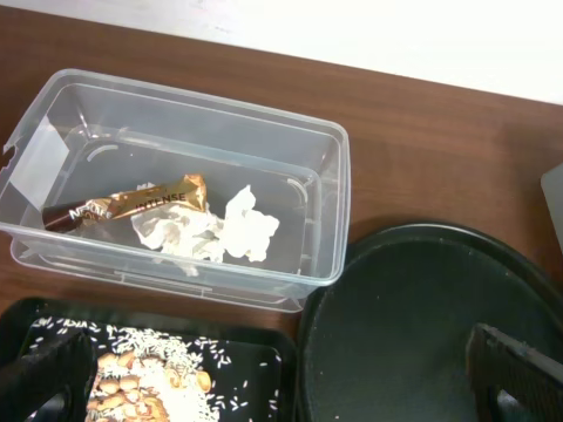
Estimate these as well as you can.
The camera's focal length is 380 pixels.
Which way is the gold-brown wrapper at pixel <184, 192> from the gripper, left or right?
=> Left
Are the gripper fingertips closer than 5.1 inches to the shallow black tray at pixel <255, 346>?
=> No
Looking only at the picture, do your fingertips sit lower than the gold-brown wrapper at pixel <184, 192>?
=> Yes
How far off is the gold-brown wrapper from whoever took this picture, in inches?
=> 15.9 inches
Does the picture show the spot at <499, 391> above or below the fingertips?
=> Below
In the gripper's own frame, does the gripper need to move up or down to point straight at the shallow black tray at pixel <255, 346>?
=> Down
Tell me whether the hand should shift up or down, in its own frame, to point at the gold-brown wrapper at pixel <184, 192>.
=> Down
